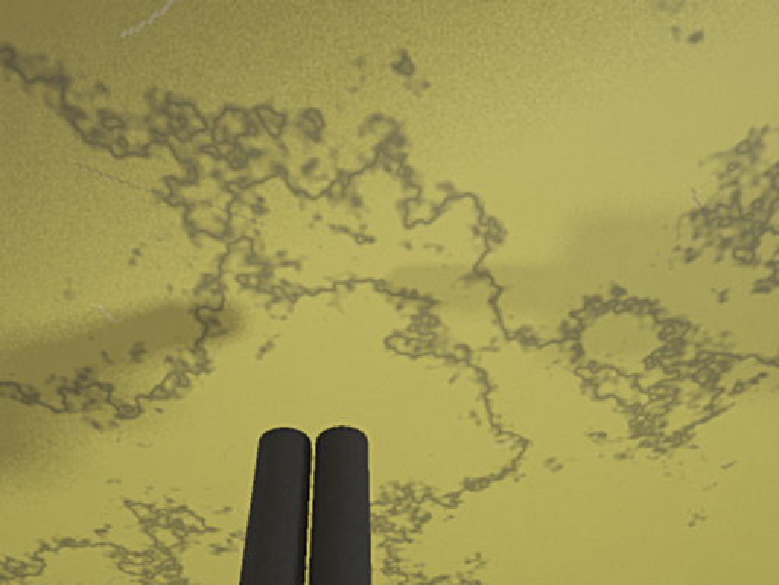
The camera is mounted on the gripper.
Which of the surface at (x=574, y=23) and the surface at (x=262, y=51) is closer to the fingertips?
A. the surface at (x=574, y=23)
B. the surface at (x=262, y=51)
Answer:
B.
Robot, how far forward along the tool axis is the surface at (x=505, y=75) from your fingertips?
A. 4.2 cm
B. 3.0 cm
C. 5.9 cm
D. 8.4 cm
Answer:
C.
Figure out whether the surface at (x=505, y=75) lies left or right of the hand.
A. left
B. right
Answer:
B.
